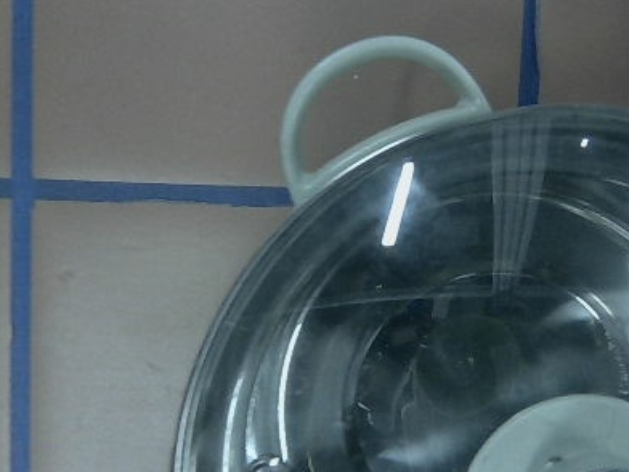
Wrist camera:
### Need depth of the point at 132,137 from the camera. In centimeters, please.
Its depth is about 36.9 cm.

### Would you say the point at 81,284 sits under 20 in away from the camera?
yes

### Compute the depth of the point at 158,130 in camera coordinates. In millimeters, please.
I'd estimate 368 mm.

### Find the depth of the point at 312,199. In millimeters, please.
I'd estimate 239 mm.

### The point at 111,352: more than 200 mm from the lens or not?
yes

